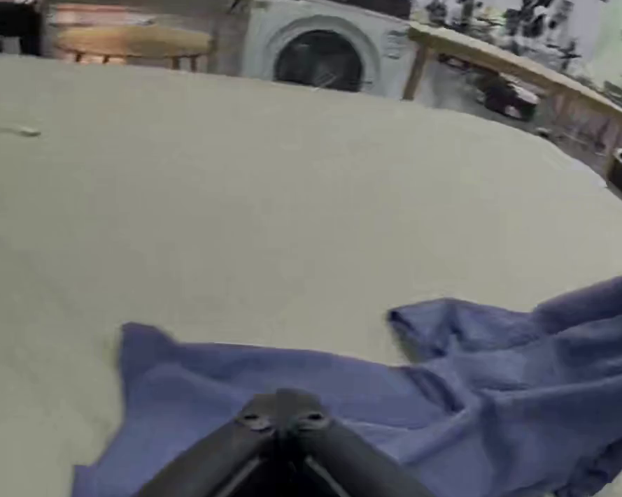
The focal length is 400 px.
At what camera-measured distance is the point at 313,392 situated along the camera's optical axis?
0.939 ft

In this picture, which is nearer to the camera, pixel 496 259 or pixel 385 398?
pixel 385 398

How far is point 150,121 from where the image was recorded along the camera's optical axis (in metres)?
0.553

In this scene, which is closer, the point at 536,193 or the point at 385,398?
the point at 385,398

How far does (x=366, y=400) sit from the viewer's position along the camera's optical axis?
0.956 feet

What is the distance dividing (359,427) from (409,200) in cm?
35.8

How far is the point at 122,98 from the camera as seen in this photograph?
59.9cm

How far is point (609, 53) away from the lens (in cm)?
371.3

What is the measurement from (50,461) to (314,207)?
1.237ft

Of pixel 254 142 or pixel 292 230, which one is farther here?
pixel 254 142

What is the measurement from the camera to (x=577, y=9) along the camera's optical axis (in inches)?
189.62

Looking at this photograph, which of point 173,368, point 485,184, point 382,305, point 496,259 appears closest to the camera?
point 173,368

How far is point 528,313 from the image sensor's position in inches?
16.23

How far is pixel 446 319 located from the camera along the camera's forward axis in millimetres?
378

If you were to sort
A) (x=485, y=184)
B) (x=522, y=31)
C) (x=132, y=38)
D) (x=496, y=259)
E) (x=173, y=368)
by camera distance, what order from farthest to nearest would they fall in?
1. (x=522, y=31)
2. (x=132, y=38)
3. (x=485, y=184)
4. (x=496, y=259)
5. (x=173, y=368)

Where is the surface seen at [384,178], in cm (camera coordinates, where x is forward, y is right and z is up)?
(58.6, 11.1, 10.4)

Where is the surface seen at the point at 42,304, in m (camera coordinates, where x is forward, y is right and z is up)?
(0.268, -0.212, -0.049)

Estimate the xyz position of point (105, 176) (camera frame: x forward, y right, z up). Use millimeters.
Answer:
(416, -237, 81)

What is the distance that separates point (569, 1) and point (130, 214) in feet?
24.013

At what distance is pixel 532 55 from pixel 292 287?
14.838 ft

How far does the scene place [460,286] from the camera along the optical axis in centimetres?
42.9

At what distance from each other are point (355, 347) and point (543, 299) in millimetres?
279

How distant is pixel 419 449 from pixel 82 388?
0.230m
